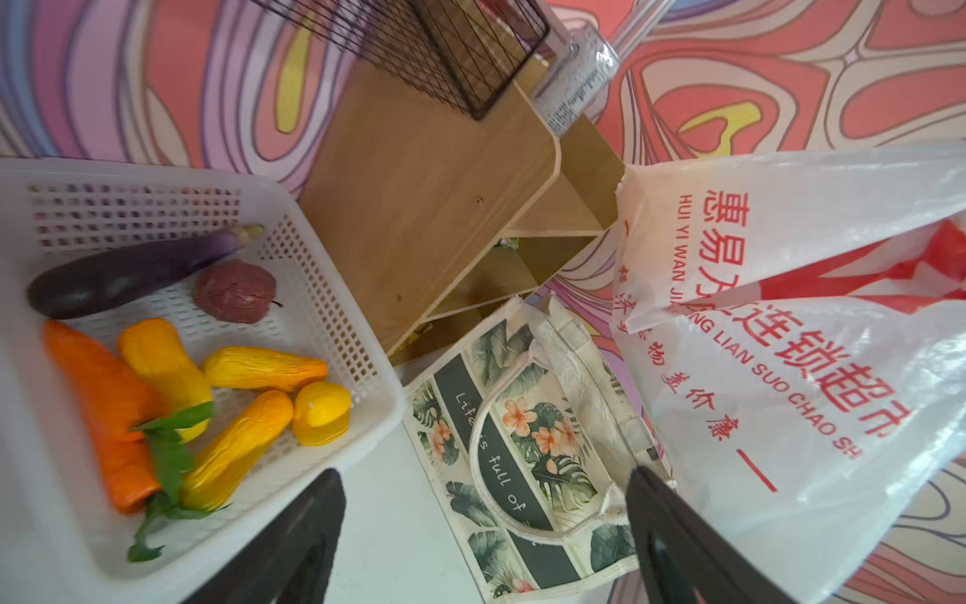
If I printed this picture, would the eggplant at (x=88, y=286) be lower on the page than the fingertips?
No.
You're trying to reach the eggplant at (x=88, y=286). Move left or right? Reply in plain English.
With the gripper as reference, the eggplant at (x=88, y=286) sits to the left.
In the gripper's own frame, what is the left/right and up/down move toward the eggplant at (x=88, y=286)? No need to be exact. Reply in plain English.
The in-plane displacement from the gripper axis to the eggplant at (x=88, y=286) amounts to 15 inches to the left and 2 inches down.
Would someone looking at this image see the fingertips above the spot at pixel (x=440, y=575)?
Yes.
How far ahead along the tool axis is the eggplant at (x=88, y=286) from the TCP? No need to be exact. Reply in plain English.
Along where the gripper points, the separation between its tips and the eggplant at (x=88, y=286) is 9 inches.
